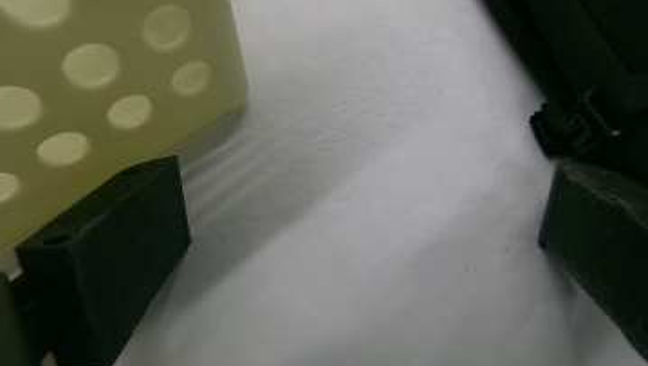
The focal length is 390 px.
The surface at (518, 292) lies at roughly 9 centimeters from the camera.
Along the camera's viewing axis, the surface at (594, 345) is 9 centimeters out.
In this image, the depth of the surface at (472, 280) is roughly 9 centimeters.
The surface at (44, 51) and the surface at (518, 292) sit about 11 centimeters from each other.
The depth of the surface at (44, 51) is 7 centimeters.
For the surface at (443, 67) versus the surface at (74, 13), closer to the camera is the surface at (74, 13).
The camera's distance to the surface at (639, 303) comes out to 6 centimeters.
